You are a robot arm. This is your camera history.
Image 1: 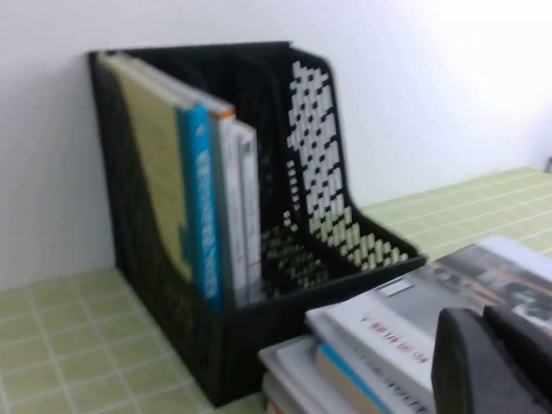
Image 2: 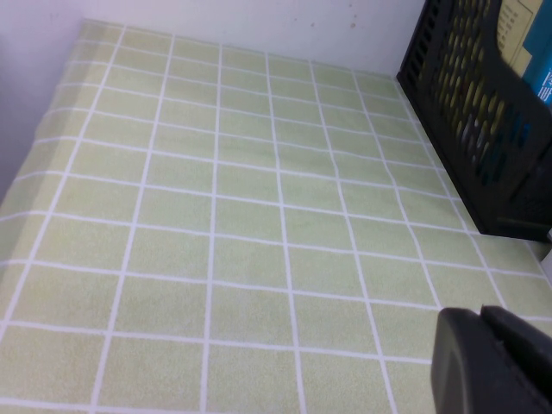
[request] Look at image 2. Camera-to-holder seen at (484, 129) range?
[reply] Depth: 416 millimetres.
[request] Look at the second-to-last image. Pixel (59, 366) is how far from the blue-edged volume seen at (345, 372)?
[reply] Best guess: 272 millimetres.
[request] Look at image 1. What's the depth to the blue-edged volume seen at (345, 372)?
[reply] 410 millimetres.
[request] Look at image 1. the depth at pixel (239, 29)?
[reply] I'd say 610 millimetres.
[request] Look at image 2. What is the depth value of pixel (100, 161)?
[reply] 354 millimetres, roughly.
